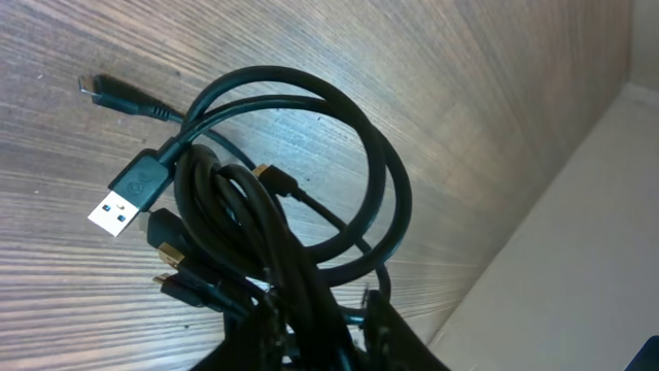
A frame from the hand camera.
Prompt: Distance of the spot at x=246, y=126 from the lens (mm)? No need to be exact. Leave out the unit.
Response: 230

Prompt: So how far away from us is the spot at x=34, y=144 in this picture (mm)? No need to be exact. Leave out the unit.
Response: 165

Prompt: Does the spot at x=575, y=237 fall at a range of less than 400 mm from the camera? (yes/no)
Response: no

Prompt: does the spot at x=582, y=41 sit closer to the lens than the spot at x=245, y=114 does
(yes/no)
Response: no

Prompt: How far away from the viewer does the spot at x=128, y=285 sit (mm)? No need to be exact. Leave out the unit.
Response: 241

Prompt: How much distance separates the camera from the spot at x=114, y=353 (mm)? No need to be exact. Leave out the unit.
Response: 266

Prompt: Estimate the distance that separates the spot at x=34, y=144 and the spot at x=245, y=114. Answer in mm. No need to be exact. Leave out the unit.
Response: 112

